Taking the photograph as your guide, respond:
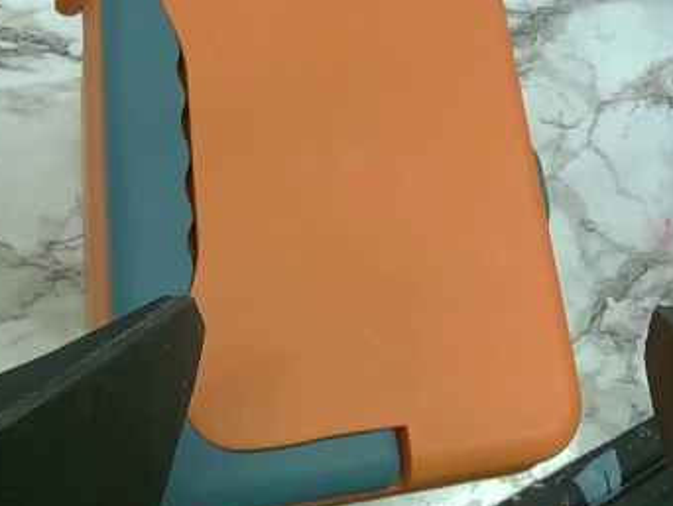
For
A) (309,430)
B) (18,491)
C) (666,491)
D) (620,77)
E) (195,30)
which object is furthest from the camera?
(620,77)

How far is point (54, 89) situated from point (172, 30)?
0.551 feet

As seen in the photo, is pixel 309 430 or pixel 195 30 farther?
pixel 195 30

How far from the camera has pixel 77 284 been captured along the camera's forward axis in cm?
37.1

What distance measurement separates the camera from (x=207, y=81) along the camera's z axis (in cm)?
24.7

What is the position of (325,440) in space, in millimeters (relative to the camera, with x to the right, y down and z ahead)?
(-3, 54, 226)

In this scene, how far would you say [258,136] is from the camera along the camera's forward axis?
247 millimetres

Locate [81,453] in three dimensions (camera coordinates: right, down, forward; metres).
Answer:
(-0.034, 0.027, 0.109)

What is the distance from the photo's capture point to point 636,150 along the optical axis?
509 mm

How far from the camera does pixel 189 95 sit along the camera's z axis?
0.244 meters

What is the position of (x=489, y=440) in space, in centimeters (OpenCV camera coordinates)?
(4.8, 5.9, 24.2)

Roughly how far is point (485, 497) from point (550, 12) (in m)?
0.326

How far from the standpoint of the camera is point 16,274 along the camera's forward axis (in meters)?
0.364

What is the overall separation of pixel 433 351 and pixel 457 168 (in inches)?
2.60

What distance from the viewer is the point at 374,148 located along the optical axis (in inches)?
10.21

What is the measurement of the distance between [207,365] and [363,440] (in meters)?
0.050

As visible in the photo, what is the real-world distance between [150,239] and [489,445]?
120 millimetres

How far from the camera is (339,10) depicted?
0.270m

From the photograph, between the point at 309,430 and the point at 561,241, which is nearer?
the point at 309,430

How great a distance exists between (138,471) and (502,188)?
0.179 metres

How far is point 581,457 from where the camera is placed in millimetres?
428

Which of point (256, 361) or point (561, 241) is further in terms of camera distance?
point (561, 241)

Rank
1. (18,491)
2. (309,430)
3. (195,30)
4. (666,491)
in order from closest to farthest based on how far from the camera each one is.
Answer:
(18,491) → (309,430) → (195,30) → (666,491)
